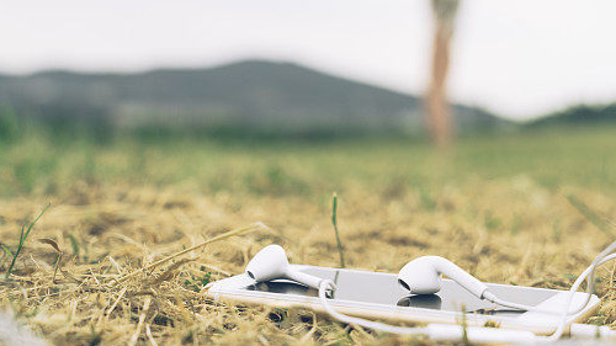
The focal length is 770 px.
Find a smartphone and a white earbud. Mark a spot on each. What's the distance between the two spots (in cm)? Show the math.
Smartphone: pixel (404, 302), depth ≈ 25.8 cm
White earbud: pixel (431, 273), depth ≈ 26.5 cm
Offset across the image ≈ 1.3 cm
Depth offset = 26.5 - 25.8 = 0.7 cm
Total distance = sqrt(offset across the image^2 + depth offset^2) = sqrt(1.3^2 + 0.7^2) = 1.5 cm
